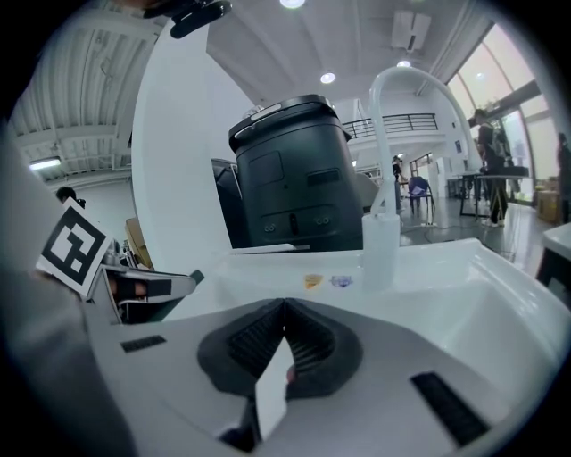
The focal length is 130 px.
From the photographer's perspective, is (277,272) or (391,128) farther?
(391,128)

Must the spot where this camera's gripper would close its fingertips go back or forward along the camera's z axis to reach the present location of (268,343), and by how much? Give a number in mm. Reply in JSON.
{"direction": "back", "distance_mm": 26}

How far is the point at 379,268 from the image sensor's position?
17.6cm

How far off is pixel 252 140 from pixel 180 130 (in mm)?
296

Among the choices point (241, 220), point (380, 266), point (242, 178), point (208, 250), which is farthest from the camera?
point (241, 220)

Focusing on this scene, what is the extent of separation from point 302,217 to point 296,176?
16.1 cm

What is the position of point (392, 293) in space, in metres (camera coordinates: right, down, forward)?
(0.163, 0.098, 0.166)

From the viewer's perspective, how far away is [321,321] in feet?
0.22

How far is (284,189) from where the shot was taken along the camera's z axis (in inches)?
20.51

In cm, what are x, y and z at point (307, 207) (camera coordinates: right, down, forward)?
(7.9, -8.8, 51.0)

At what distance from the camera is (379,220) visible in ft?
0.54

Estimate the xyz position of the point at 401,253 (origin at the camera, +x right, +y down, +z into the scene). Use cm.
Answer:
(22.4, 4.6, 21.4)

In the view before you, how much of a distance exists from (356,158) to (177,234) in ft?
19.87

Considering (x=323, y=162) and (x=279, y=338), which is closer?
(x=279, y=338)

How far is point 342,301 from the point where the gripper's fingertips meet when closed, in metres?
0.14

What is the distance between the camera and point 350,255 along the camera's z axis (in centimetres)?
26.6

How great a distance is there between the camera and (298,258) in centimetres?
32.0

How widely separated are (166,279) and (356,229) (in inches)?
22.16

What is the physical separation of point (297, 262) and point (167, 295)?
10.07 inches

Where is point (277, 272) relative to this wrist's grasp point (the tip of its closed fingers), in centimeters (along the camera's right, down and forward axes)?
(-1.5, 4.5, 19.6)

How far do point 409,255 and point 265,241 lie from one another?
53.0 centimetres

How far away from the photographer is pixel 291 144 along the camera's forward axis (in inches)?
18.53

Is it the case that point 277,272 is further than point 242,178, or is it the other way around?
point 242,178

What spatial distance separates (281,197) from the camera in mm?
534

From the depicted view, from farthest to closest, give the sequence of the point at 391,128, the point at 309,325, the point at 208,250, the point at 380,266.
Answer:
1. the point at 391,128
2. the point at 208,250
3. the point at 380,266
4. the point at 309,325

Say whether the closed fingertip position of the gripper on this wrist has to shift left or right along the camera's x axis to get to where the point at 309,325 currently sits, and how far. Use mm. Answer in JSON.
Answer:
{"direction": "right", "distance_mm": 21}

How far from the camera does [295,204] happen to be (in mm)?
522
